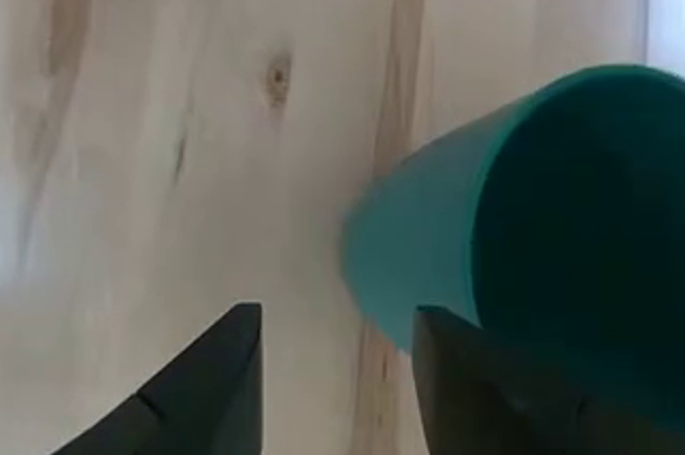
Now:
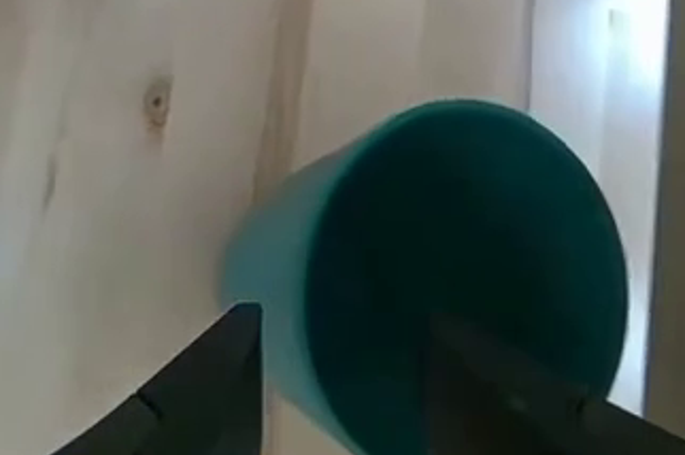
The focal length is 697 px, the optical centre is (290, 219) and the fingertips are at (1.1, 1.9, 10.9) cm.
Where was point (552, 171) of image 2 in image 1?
out of view
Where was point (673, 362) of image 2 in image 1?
out of view
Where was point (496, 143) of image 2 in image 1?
[655, 109]
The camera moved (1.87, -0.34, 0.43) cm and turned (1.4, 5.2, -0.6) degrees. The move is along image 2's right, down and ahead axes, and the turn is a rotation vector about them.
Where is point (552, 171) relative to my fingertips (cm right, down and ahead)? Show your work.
Same point in image 1: out of view, so can't triangulate
Depth: about 15.5 cm
Right of the camera = (x - centre x) * depth / focal length = (552 - 290) * 15.5 / 697 = 5.8 cm
Down from the camera = (y - centre y) * depth / focal length = (171 - 219) * 15.5 / 697 = -1.1 cm
Offset = (right, down, depth) - fingertips = (5.8, -1.1, 15.5) - (1.1, 1.9, 10.9) = (4.7, -3.0, 4.6) cm
Would closing now pinch that exact spot? no
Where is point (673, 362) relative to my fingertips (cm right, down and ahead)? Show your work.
Same point in image 1: out of view, so can't triangulate
Depth: about 10.4 cm
Right of the camera = (x - centre x) * depth / focal length = (673 - 290) * 10.4 / 697 = 5.7 cm
Down from the camera = (y - centre y) * depth / focal length = (362 - 219) * 10.4 / 697 = 2.1 cm
Offset = (right, down, depth) - fingertips = (5.7, 2.1, 10.4) - (1.1, 1.9, 10.9) = (4.6, 0.2, -0.5) cm
Would closing now pinch that exact spot? maybe
